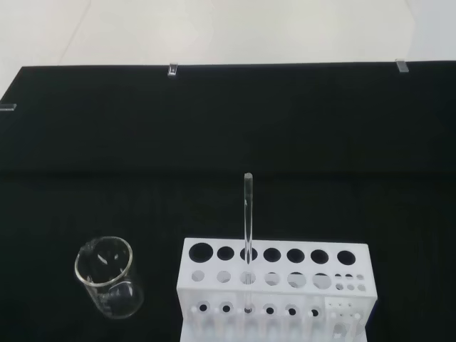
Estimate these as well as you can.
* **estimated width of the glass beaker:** 5.8 cm
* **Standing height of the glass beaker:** 9.8 cm
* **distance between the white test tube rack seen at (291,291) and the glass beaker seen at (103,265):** 24.1 cm
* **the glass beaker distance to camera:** 56.1 cm
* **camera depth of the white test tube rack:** 49.5 cm
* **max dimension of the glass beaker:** 10.9 cm
